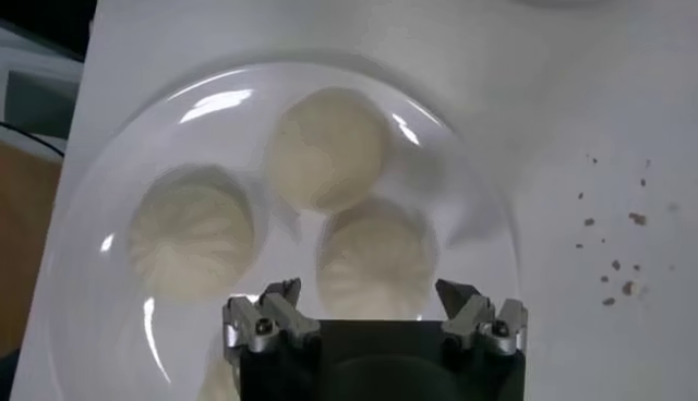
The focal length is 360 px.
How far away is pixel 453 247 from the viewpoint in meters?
0.267

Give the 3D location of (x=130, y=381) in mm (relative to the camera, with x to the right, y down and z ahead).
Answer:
(-161, 130, 255)

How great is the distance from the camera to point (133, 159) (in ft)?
0.795

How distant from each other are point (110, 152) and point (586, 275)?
36.4 cm

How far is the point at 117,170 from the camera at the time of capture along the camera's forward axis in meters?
0.240

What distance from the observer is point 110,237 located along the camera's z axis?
0.247 meters

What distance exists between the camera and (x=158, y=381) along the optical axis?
0.258 m

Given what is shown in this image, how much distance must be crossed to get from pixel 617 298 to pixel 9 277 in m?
1.343

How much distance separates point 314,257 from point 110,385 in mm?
170

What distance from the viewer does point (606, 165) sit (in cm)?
28.8

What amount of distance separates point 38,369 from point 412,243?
28.3cm

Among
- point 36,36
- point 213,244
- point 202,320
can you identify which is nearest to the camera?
point 213,244

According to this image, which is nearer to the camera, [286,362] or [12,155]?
[286,362]

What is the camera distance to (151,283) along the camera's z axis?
0.221 metres

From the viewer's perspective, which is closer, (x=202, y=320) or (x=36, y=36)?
(x=202, y=320)

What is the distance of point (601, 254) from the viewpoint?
28.5cm

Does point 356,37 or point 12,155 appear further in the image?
point 12,155

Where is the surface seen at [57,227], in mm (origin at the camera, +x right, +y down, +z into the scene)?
(-215, 18, 258)

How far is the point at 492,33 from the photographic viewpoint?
0.936ft

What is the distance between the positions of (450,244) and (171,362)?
0.733ft

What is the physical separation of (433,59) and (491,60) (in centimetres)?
4.7

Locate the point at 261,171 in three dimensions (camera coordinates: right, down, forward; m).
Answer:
(-0.068, -0.022, 0.263)

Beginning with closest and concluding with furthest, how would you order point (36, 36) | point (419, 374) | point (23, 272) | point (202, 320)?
point (419, 374) → point (202, 320) → point (36, 36) → point (23, 272)
